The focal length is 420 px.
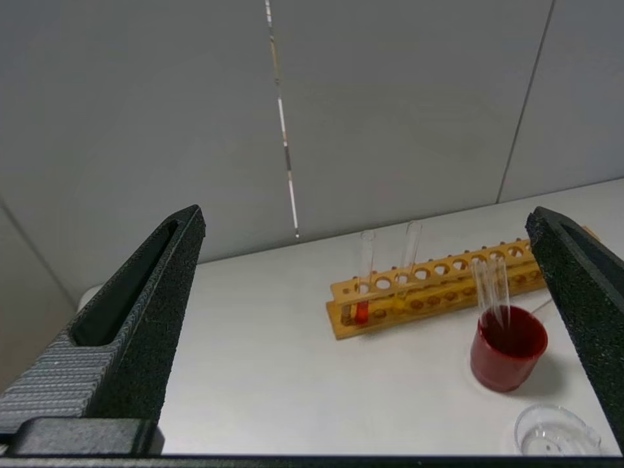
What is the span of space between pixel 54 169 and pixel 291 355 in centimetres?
41.5

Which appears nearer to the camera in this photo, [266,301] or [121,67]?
[121,67]

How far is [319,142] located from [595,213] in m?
0.529

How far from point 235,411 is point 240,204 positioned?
1.058ft

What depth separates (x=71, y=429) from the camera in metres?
0.063

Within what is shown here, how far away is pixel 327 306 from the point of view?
0.649 meters

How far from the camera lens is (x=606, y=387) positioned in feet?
0.283

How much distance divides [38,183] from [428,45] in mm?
584

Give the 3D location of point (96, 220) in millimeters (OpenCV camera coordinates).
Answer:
(-332, -21, 663)

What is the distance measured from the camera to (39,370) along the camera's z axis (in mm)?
73

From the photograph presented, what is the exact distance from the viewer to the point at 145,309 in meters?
0.087

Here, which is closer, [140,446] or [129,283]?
[140,446]

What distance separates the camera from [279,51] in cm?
55.4

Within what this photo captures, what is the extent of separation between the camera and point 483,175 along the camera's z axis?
0.770 meters

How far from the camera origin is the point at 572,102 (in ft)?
2.294

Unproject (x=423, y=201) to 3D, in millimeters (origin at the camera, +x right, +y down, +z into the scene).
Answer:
(211, -61, 783)

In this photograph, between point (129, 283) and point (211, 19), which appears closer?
point (129, 283)
